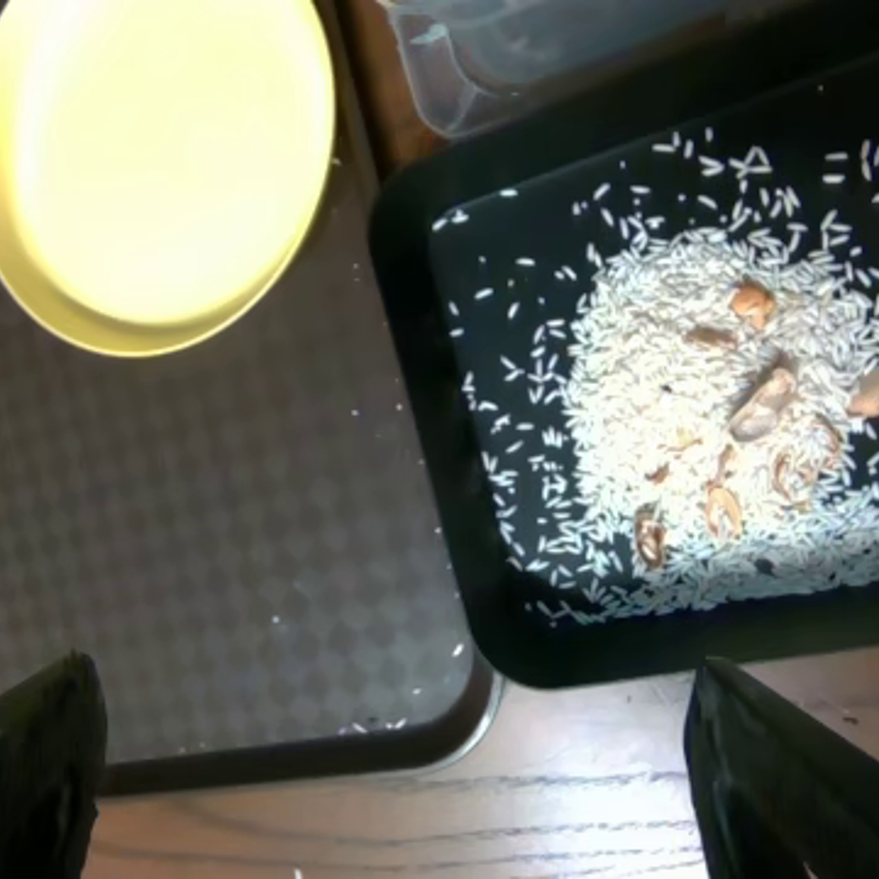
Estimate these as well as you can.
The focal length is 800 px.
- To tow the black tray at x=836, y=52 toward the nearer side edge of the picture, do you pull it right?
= yes
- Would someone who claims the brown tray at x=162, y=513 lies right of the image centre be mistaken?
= yes
